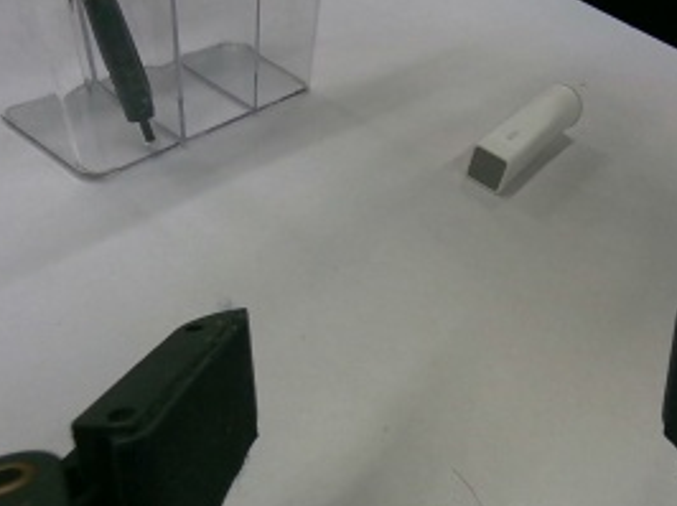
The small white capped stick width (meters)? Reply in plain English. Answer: The span of the small white capped stick from edge to edge is 0.024 metres.
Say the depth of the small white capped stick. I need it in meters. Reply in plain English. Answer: In camera coordinates, the small white capped stick has a depth of 0.265 metres.
